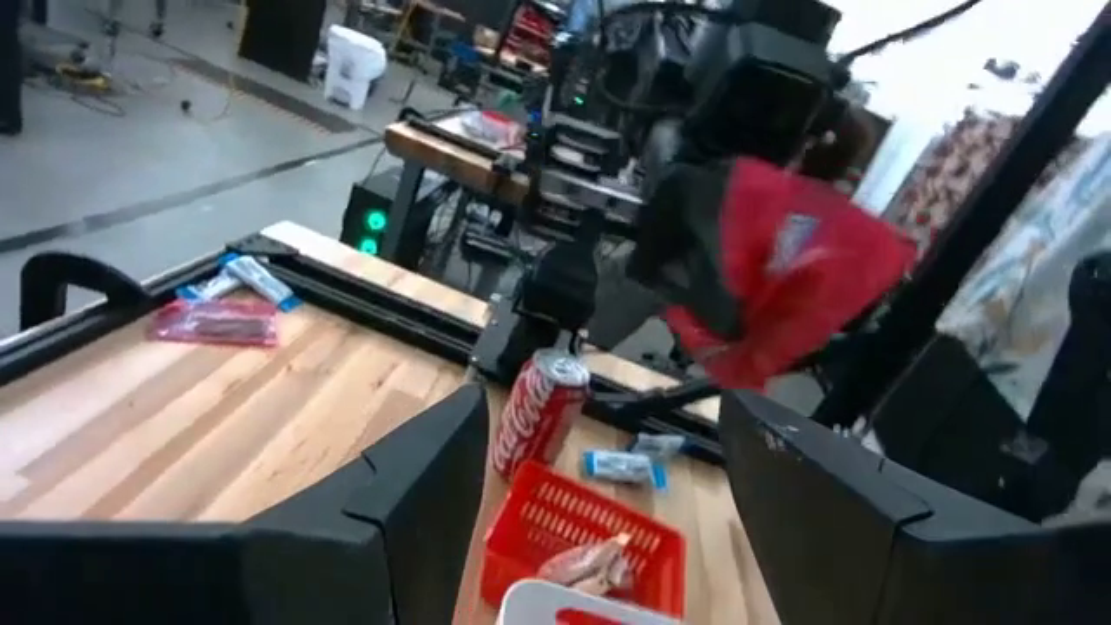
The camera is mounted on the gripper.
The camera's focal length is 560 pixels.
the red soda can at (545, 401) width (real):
6.1 centimetres
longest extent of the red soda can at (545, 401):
13.0 centimetres
